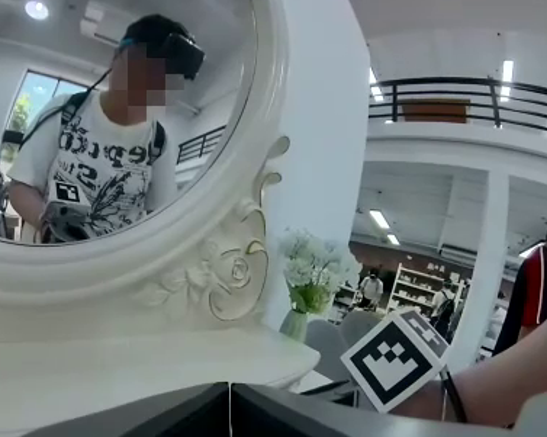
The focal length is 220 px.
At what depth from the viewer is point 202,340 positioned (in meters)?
0.247

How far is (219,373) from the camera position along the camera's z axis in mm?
184

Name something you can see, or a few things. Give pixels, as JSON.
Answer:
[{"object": "oval mirror", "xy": [57, 82]}]

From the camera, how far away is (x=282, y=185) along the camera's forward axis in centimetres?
42.5

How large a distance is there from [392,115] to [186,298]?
142.77 inches

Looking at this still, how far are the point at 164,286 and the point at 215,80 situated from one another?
0.976ft

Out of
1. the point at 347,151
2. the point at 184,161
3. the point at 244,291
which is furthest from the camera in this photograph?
the point at 347,151

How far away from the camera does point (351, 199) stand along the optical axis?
2.767ft

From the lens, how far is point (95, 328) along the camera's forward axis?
16.1 centimetres

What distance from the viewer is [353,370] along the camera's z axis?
161mm

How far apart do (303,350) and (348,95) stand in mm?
790

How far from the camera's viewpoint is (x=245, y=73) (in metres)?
0.334

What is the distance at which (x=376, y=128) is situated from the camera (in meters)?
2.924

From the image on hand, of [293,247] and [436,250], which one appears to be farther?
[436,250]

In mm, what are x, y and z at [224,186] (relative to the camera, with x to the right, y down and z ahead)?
(-60, -41, 274)

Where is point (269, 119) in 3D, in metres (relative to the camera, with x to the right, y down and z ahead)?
(-0.004, -0.147, 0.330)

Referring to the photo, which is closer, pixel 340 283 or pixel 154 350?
pixel 154 350

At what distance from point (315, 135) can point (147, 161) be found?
0.403 metres
